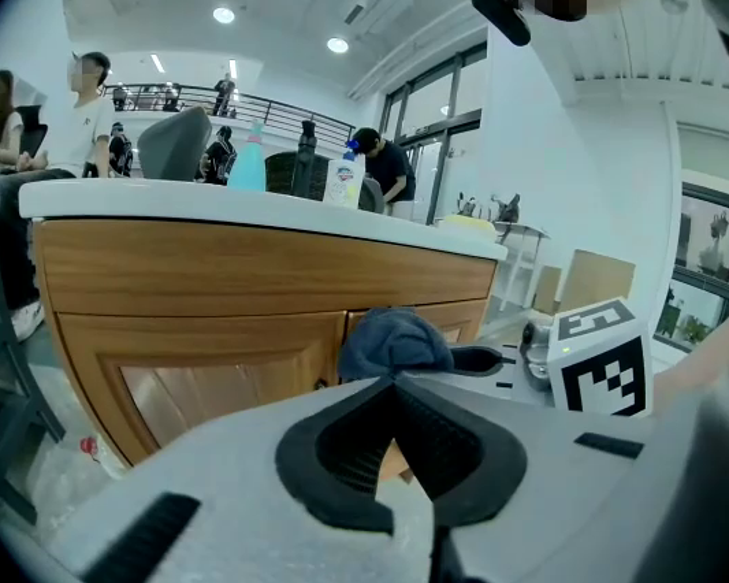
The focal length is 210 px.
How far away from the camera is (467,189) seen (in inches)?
110.42

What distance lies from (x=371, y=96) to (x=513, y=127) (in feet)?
15.85

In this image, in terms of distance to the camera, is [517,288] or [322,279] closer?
[322,279]

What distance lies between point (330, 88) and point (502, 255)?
23.528 ft

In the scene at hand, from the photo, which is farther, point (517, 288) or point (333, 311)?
point (517, 288)

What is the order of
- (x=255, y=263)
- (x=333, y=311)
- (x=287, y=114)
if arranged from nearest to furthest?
(x=255, y=263)
(x=333, y=311)
(x=287, y=114)

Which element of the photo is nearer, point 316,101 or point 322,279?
point 322,279

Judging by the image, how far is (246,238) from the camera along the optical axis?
0.475 ft

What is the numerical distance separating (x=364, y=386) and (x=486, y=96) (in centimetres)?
387.5

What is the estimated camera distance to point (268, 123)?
4.34 metres

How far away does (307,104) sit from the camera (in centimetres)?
443.1

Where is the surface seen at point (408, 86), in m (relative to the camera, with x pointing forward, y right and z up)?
(3.663, 0.954, 5.099)

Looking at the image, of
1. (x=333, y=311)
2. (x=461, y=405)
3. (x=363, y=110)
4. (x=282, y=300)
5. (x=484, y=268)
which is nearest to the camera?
(x=461, y=405)

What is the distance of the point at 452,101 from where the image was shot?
2726mm

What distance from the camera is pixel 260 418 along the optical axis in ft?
0.24

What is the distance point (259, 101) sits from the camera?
3.92 meters

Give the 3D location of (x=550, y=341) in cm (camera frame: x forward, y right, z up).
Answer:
(10.2, 11.9, -3.5)

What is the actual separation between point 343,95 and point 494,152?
5.32m

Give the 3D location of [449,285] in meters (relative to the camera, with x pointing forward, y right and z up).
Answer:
(0.278, 0.120, 0.008)

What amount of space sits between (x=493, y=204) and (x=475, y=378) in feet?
6.96

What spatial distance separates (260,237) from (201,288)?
60 millimetres

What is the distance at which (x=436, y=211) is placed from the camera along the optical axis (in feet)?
11.15

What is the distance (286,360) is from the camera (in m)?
0.20
